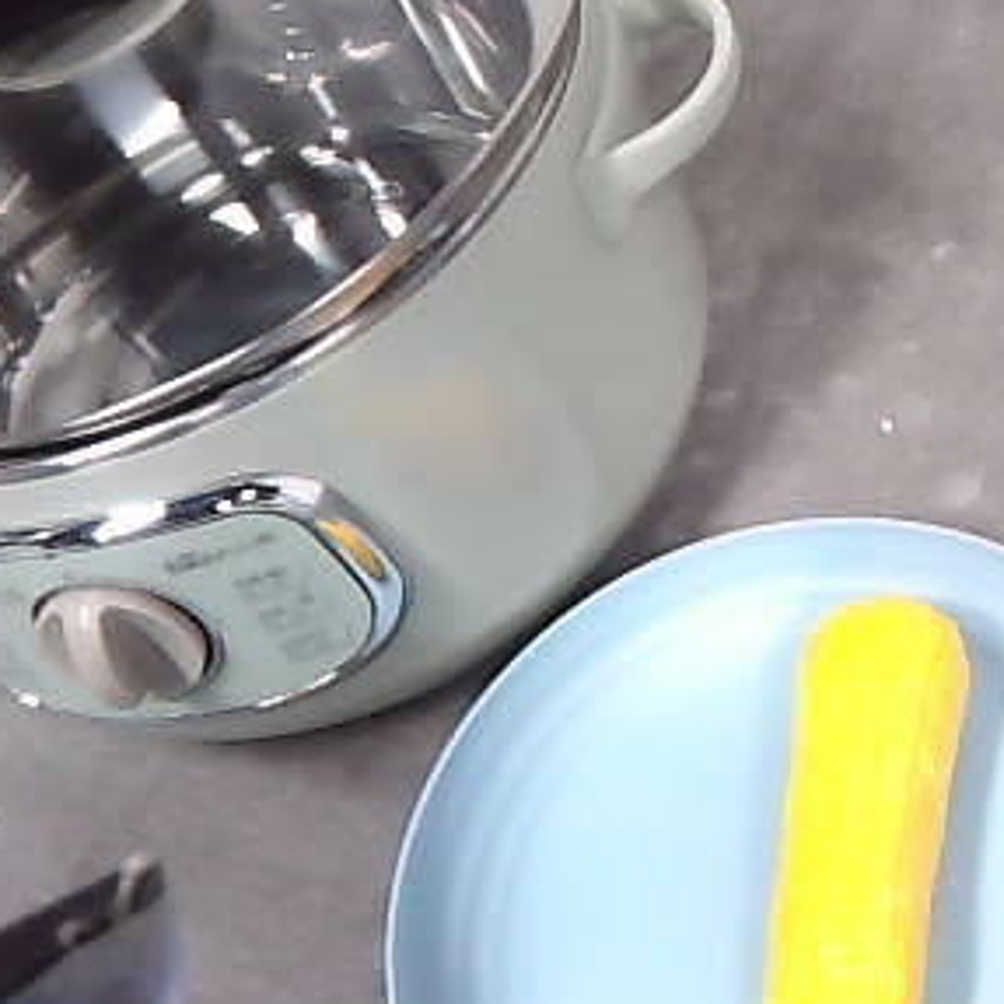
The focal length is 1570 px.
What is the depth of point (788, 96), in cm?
55.6
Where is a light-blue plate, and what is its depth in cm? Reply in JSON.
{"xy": [585, 876], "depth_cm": 39.8}
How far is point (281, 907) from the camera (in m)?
0.42
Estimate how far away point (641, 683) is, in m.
0.42
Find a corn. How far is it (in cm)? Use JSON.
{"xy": [890, 673], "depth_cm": 37.5}
